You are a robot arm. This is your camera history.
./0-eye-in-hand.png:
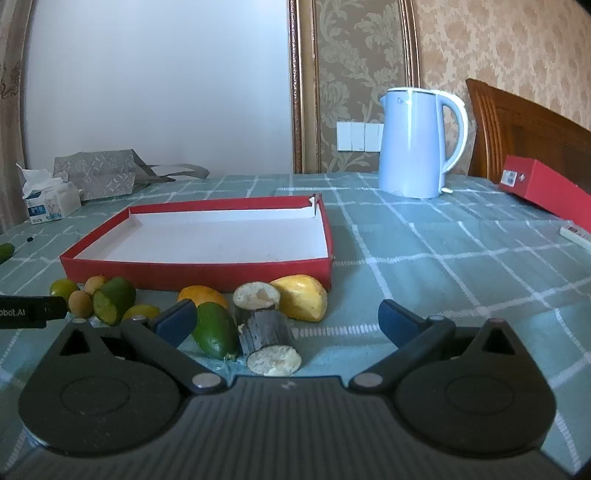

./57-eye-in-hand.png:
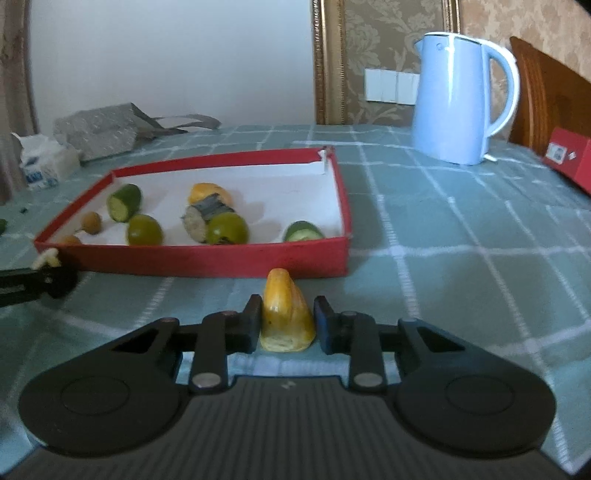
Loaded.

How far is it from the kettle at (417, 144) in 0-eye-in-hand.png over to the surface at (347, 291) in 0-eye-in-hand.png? 39.9 centimetres
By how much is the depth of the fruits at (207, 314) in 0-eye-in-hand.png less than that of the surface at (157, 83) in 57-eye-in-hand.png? 54.4 centimetres
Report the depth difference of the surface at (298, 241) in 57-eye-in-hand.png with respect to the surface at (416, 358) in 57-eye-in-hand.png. 11.3 centimetres
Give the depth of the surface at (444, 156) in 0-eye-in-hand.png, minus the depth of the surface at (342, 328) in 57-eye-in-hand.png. 40.5 centimetres
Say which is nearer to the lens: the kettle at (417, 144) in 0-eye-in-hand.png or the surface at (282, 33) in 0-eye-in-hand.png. the kettle at (417, 144) in 0-eye-in-hand.png
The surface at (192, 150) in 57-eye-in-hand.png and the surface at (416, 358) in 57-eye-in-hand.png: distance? 52.2 centimetres
